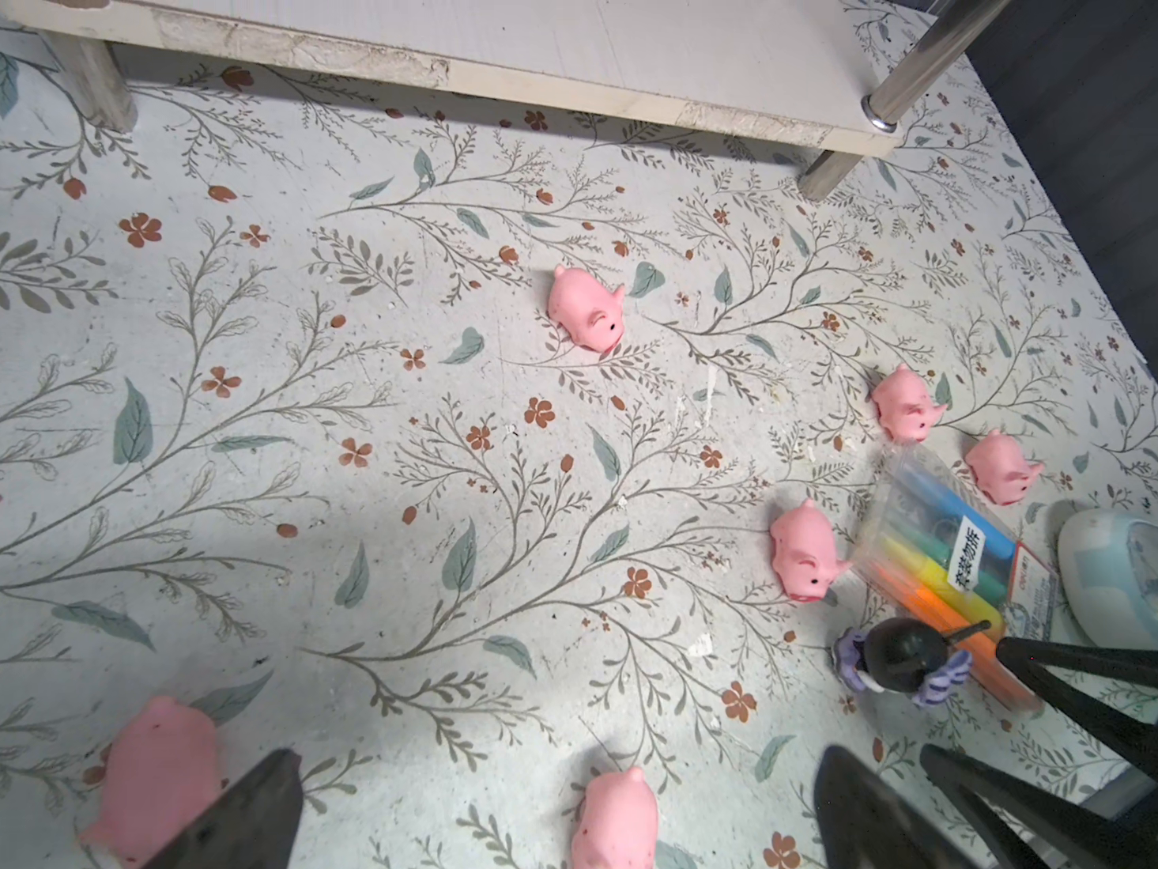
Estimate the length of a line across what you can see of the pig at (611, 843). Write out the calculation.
Real size ≈ 3.3 cm
Endpoints: (571, 849), (657, 838)
Apparent size = sqrt((657 - 571)^2 + (849 - 838)^2) = 87 px
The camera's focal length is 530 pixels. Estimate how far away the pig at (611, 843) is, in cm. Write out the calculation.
Depth = focal length * real size / apparent size = 530 * 3.3 / 87 = 20.1 cm
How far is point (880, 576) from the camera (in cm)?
31.1
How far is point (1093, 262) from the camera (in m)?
0.585
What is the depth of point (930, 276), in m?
0.450
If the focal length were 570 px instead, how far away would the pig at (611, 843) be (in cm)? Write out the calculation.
Depth = focal length * real size / apparent size = 570 * 3.3 / 87 = 21.6 cm
